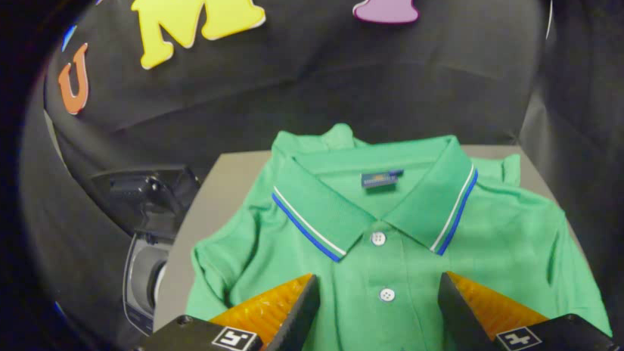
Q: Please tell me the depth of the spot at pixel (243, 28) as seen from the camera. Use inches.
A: Maybe 16.3 inches.
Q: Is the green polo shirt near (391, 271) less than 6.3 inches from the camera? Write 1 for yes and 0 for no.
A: 1
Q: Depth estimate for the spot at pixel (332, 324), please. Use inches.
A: Close to 4.3 inches.
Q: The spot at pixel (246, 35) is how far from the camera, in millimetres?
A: I'd say 437 millimetres.
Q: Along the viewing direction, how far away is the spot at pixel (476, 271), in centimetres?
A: Close to 10.8 centimetres.
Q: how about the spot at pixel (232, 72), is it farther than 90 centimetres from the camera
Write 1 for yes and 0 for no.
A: 0
